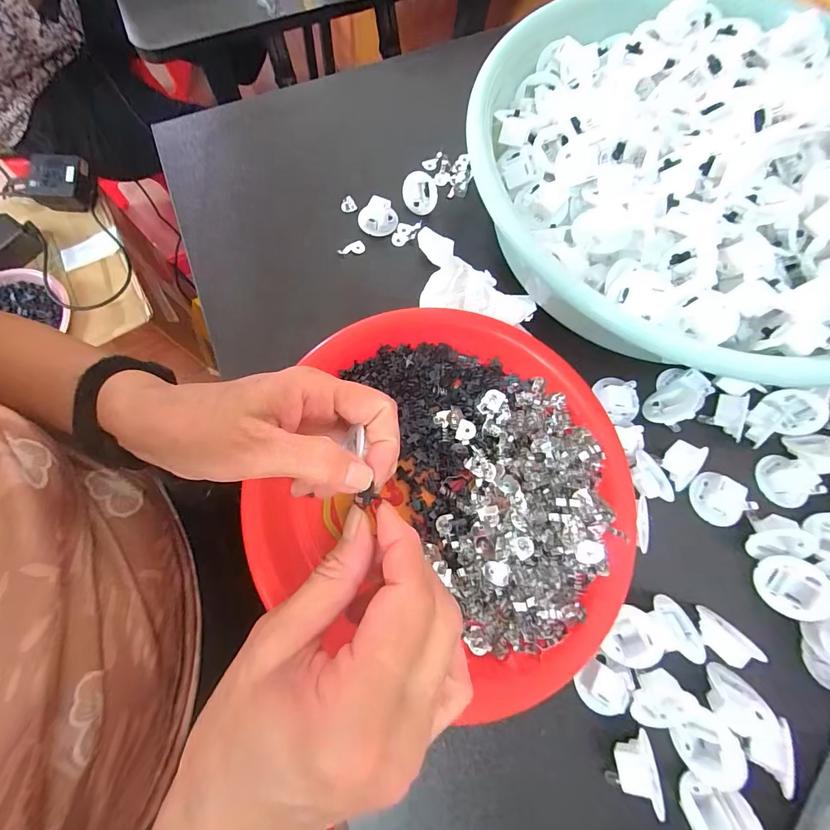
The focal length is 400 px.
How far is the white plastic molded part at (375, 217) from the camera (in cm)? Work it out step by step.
Edges: (378, 195), (378, 238)
Actual size: about 3.5 cm
Apparent size = 238 - 195 = 43 px
Depth = focal length * actual size / apparent size = 400 * 3.5 / 43 = 32.6 cm
